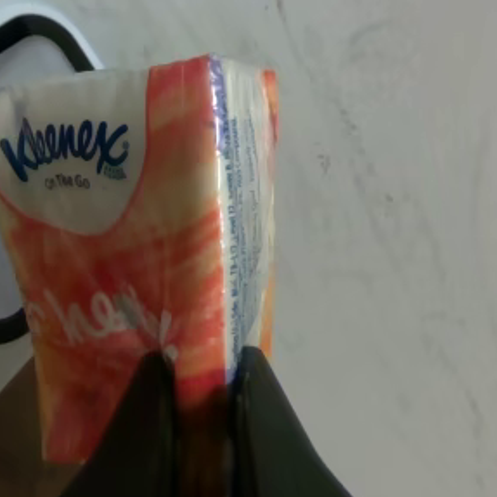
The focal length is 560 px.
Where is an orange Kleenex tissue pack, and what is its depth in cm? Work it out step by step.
Pixel: (123, 161)
Edge pixels: (109, 70), (198, 418)
Span in pixels = sqrt((198 - 109)^2 + (418 - 70)^2) = 359 px
Actual span ≈ 5.1 cm
Distance from the camera = focal length * actual span / span in pixels = 560 * 5.1 / 359 = 8.0 cm
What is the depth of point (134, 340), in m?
0.090
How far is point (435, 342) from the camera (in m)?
0.259
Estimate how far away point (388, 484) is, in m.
0.316
